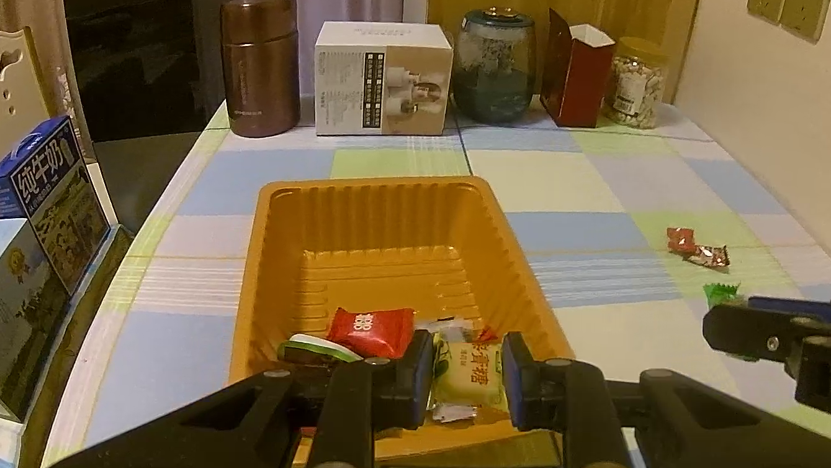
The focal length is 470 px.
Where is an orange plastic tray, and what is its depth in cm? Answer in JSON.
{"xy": [432, 246], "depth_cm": 45.9}
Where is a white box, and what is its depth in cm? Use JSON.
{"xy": [383, 78], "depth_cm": 59.0}
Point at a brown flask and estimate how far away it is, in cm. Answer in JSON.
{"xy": [259, 35], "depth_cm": 53.7}
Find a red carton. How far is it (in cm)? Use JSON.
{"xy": [580, 52], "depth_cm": 63.6}
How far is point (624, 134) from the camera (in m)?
0.721
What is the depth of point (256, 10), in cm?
51.8
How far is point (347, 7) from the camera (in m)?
1.389
